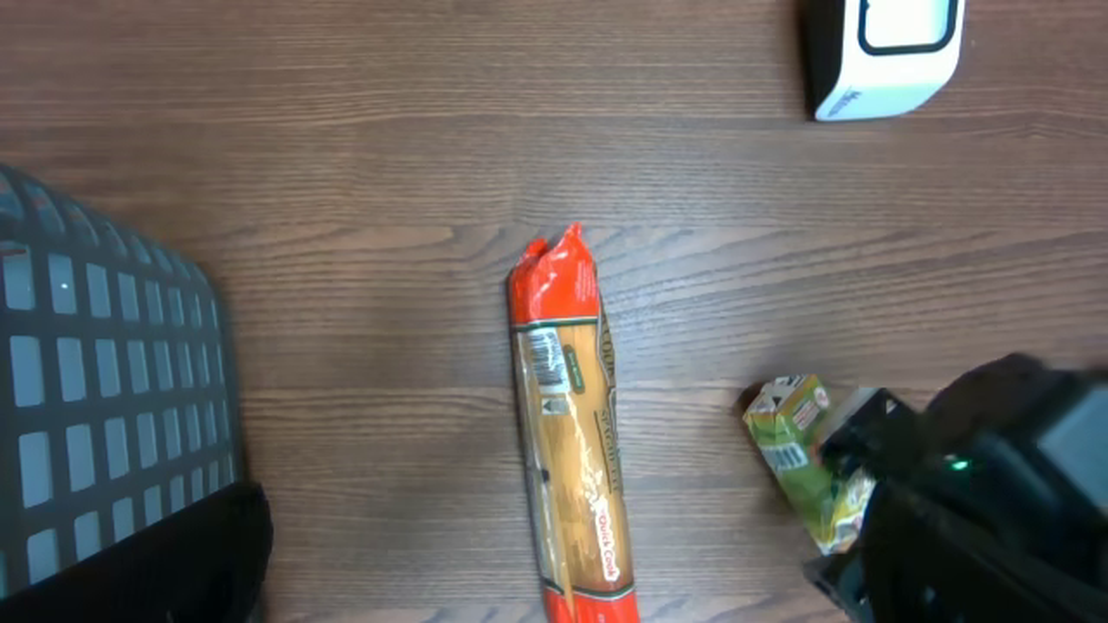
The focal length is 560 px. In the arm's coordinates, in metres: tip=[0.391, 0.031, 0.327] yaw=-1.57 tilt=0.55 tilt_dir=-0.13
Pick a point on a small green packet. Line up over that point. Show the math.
Small green packet: pixel (790, 421)
Going straight down, the gripper lands at: (522, 400)
Gap right in the picture ≈ 0.172 m
Gap up in the picture ≈ -0.010 m
Picture right, in the arm's axes = (cos(yaw), sin(yaw)) = (cos(-1.57), sin(-1.57)) = (0.001, -1.000)
Picture up, in the arm's axes = (-sin(yaw), cos(yaw)) = (1.000, 0.001)
Move = gap right × picture right + gap up × picture up = 0.172 × (0.001, -1.000) + (-0.010) × (1.000, 0.001) = (-0.010, -0.172) m
Target = tip + move = (0.391, 0.031) + (-0.010, -0.172) = (0.381, -0.141) m
Length of the move = √((-0.010)² + (-0.172)²) = 0.172 m
Already lined up (within 0.02 m)? 0.172 ≥ 0.02, so no
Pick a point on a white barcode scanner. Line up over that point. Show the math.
White barcode scanner: pixel (883, 42)
Going straight down, the gripper lands at: (522, 400)
Gap right in the picture ≈ 0.251 m
Gap up in the picture ≈ 0.255 m
Picture right, in the arm's axes = (cos(yaw), sin(yaw)) = (cos(-1.57), sin(-1.57)) = (0.001, -1.000)
Picture up, in the arm's axes = (-sin(yaw), cos(yaw)) = (1.000, 0.001)
Move = gap right × picture right + gap up × picture up = 0.251 × (0.001, -1.000) + 0.255 × (1.000, 0.001) = (0.255, -0.251) m
Target = tip + move = (0.391, 0.031) + (0.255, -0.251) = (0.646, -0.220) m
Length of the move = √(0.255² + (-0.251)²) = 0.358 m
Already lined up (within 0.02 m)? 0.358 ≥ 0.02, so no
